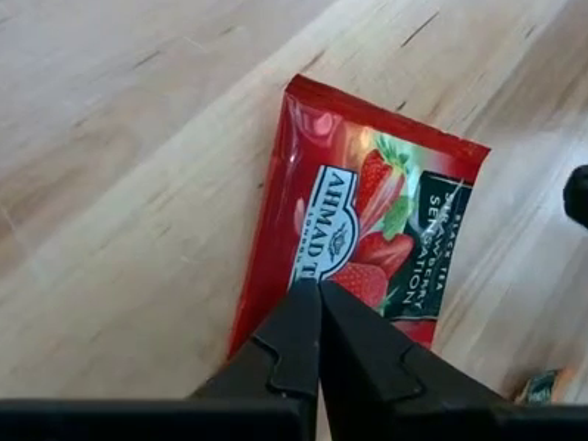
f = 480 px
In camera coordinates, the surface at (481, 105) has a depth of 6 inches.
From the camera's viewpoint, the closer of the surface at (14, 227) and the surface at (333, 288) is the surface at (14, 227).
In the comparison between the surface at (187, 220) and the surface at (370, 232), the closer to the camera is the surface at (187, 220).
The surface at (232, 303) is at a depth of 4 inches.
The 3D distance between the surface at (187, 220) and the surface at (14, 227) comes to 1 inch.
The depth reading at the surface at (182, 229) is 3 inches.
